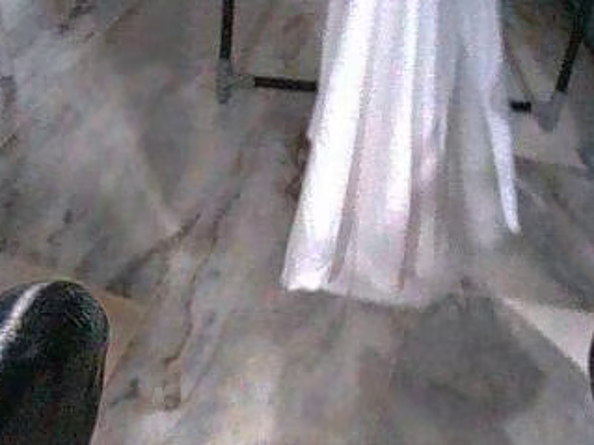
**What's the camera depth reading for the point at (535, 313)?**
989 mm

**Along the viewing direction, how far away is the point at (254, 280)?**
951 mm

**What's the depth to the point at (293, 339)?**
904 mm

